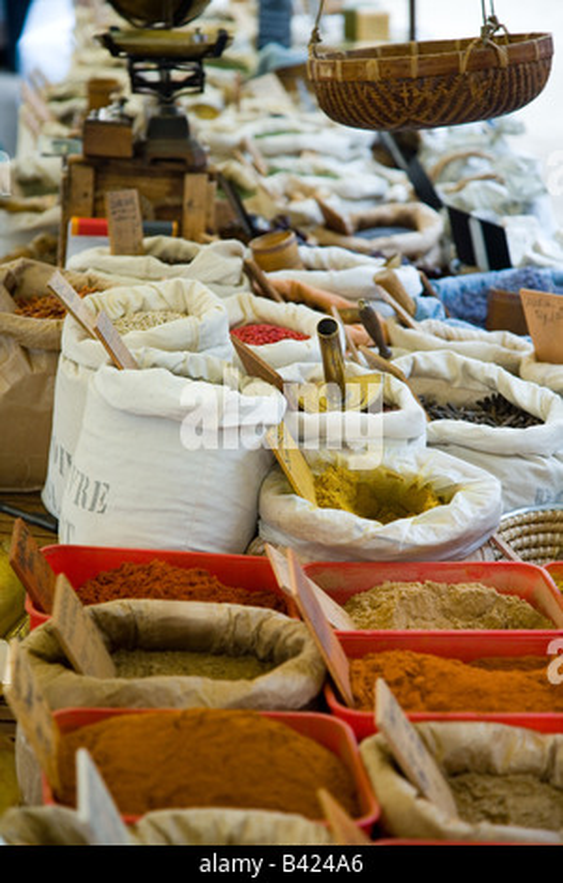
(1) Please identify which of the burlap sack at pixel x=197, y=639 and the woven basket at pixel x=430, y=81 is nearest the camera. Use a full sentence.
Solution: Between the burlap sack at pixel x=197, y=639 and the woven basket at pixel x=430, y=81, the one that comes first in depth is the burlap sack.
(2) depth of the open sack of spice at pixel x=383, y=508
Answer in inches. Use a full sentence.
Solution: The open sack of spice at pixel x=383, y=508 is at a depth of 82.9 in.
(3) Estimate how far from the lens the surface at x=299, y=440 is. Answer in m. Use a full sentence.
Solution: From where the picture was taken, the surface at x=299, y=440 is about 2.113 m away.
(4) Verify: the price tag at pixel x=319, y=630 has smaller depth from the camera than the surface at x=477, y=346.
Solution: yes
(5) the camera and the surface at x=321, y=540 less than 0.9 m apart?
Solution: no
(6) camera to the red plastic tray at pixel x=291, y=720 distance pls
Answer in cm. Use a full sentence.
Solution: The red plastic tray at pixel x=291, y=720 appears at a camera distance of 162.0 cm.
